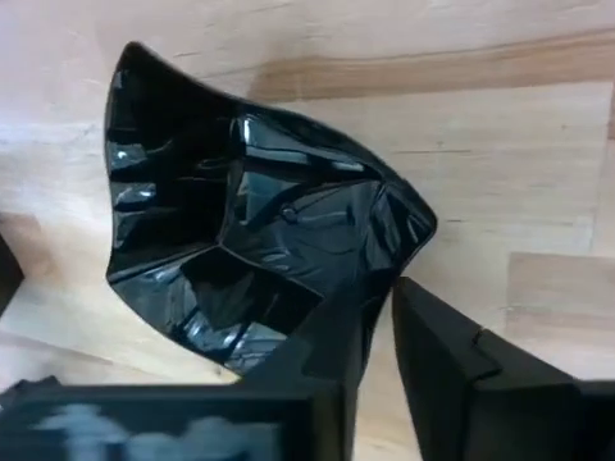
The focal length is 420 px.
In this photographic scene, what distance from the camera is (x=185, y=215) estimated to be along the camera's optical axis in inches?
4.47

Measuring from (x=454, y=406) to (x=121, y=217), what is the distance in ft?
0.31

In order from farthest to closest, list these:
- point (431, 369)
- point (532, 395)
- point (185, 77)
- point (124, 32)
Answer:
point (124, 32), point (185, 77), point (431, 369), point (532, 395)

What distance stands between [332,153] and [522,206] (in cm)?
5.2

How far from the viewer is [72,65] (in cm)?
16.1

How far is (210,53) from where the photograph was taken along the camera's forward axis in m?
0.13

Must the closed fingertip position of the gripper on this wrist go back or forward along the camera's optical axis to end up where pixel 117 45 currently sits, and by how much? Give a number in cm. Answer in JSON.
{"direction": "forward", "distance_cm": 3.9}

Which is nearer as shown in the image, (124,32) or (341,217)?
(341,217)

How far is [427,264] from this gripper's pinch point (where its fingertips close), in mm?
25

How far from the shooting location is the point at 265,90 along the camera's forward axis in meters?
0.13

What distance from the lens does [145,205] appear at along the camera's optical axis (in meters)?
0.11

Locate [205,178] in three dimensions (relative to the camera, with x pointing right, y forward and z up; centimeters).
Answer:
(-2.6, 10.9, 1.3)

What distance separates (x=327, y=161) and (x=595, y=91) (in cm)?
6.3

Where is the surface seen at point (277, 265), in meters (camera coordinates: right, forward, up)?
(-0.008, 0.111, -0.009)

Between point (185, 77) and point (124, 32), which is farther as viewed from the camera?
point (124, 32)

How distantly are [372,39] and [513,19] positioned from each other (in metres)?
0.03

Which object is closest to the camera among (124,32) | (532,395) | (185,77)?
(532,395)

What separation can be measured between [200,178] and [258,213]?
0.02 m

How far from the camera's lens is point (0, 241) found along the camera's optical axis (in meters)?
0.24

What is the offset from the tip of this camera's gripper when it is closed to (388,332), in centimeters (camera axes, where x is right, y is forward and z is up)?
(0.8, 3.5, -1.8)

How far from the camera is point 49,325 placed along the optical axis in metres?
0.26

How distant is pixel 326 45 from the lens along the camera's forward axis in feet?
0.37

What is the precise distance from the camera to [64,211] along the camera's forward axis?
204 mm

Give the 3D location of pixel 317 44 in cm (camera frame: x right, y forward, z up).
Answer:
(0.3, 11.3, 5.1)

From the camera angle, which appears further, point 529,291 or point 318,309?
point 529,291

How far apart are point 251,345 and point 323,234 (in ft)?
0.13

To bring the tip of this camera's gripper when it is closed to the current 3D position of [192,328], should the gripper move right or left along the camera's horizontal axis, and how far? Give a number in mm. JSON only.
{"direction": "left", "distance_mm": 52}
